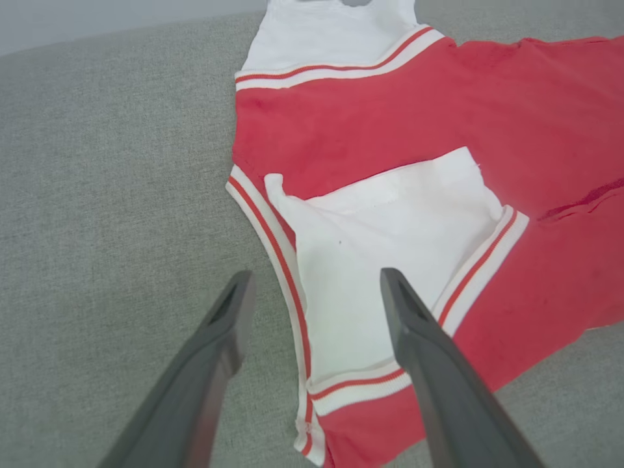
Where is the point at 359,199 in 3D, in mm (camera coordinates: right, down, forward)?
(33, -24, 218)

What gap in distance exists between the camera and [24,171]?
0.777ft

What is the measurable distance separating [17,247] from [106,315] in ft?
0.284

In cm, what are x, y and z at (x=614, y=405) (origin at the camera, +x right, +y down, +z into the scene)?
(19.6, 11.2, 19.2)

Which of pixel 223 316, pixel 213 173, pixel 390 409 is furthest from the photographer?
pixel 213 173

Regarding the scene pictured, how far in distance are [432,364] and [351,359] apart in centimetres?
12.0

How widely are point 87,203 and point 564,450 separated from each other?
0.352 m

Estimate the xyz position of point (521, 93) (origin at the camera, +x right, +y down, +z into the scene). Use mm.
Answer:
(177, -118, 254)

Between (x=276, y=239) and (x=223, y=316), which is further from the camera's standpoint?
(x=276, y=239)

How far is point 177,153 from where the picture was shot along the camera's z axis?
0.236 meters

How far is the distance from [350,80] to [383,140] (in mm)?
61

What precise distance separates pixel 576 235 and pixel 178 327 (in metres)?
0.278

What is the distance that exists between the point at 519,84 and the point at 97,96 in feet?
1.160

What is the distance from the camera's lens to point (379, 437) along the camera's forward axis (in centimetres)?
17.6

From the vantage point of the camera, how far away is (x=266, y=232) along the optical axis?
0.705 ft

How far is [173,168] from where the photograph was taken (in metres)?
0.232

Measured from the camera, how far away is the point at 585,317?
203 millimetres

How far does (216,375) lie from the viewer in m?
0.072

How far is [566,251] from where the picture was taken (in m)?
0.214

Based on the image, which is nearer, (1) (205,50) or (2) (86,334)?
(2) (86,334)

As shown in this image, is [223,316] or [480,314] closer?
[223,316]

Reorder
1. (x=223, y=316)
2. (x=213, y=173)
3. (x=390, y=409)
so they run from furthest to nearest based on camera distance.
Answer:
1. (x=213, y=173)
2. (x=390, y=409)
3. (x=223, y=316)

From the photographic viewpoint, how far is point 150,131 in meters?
0.243
